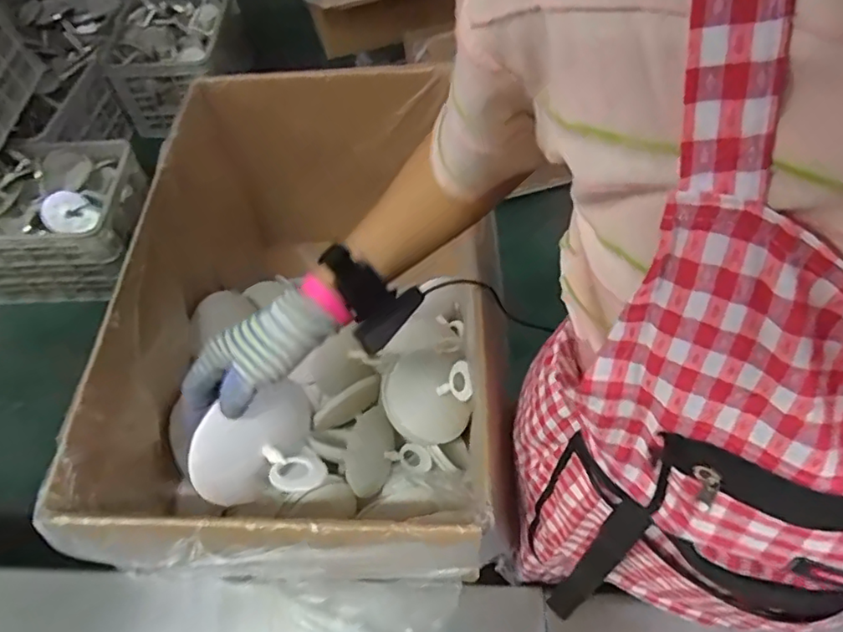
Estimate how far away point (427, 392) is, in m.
0.709
